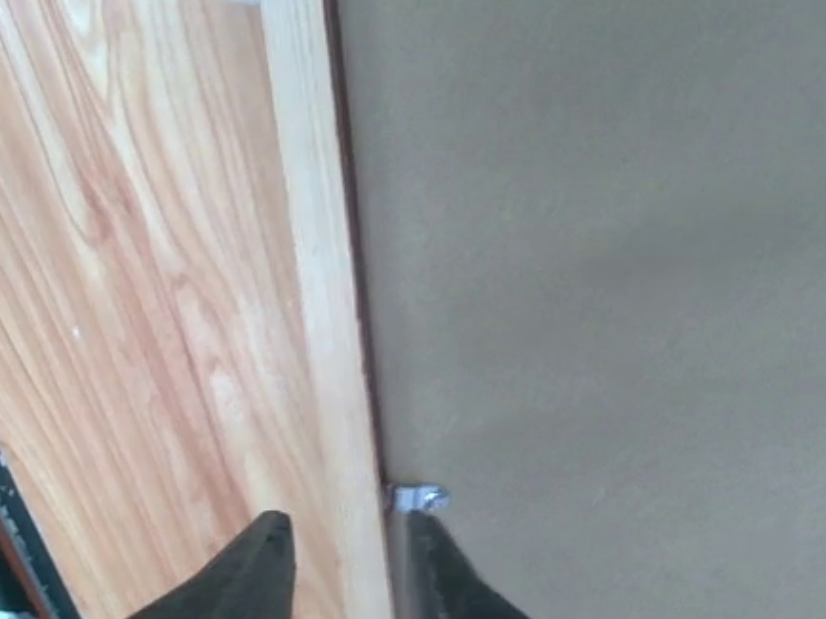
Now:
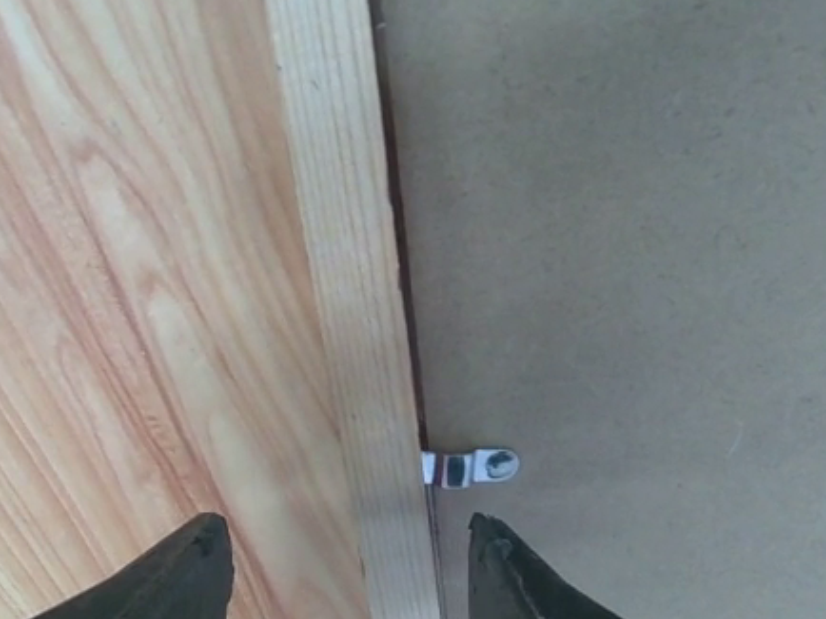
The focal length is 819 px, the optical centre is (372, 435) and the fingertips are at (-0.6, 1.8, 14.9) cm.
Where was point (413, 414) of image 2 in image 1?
[376, 459]
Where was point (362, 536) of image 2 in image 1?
[341, 543]
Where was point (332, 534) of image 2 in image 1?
[321, 543]
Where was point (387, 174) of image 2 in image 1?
[359, 302]
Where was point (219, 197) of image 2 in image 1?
[260, 311]
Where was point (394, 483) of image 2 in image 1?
[363, 507]
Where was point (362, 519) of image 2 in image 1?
[341, 532]
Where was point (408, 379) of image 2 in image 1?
[372, 436]
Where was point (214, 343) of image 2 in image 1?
[250, 405]
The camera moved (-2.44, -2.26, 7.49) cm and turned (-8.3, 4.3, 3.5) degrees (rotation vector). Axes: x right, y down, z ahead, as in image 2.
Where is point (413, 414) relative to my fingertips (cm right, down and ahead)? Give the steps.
Match in image 1: (376, 459)
Lens distortion: small
With the camera's turn undone = (376, 459) rotated by (8.3, -4.3, -3.5) degrees = (312, 341)
Shift in x = 312 − 413 = -101 px
Pixels from centre = 312 − 372 = -60 px
Depth = (focal length × move right − pixels from centre × move ahead) ÷ shift = (819 × (-2.44) − (-60) × 7.49) ÷ (-101) = (-1998.36 − (-449.4)) ÷ (-101) = -1548.96 ÷ (-101) = 15.3 cm
Right of the camera = (x − centre x) × depth ÷ focal length = (413 − 372) × 15.3 ÷ 819 = 0.8 cm
Down from the camera = (y − centre y) × depth ÷ focal length = (414 − 435) × 15.3 ÷ 819 = -0.4 cm
Offset = (right, down, depth) − fingertips = (0.8, -0.4, 15.3) − (-0.6, 1.8, 14.9) = (1.4, -2.2, 0.4) cm
If I closed now, would that point be between the fingertips? no
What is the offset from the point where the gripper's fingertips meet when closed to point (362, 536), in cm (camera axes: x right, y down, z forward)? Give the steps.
Match in image 1: (341, 543)
Lens distortion: small
With the camera's turn undone = (341, 543) rotated by (8.3, -4.3, -3.5) degrees = (283, 428)
Shift in y = 428 − 536 = -108 px
Pixels from centre = 428 − 435 = -7 px
Depth = (focal length × move down − pixels from centre × move ahead) ÷ shift = (819 × (-2.26) − (-7) × 7.49) ÷ (-108) = (-1850.94 − (-52.43)) ÷ (-108) = -1798.51 ÷ (-108) = 16.7 cm
Right of the camera = (x − centre x) × depth ÷ focal length = (362 − 372) × 16.7 ÷ 819 = -0.2 cm
Down from the camera = (y − centre y) × depth ÷ focal length = (536 − 435) × 16.7 ÷ 819 = 2.1 cm
Offset = (right, down, depth) − fingertips = (-0.2, 2.1, 16.7) − (-0.6, 1.8, 14.9) = (0.4, 0.3, 1.8) cm
If I closed now, would that point be between the fingertips? maybe
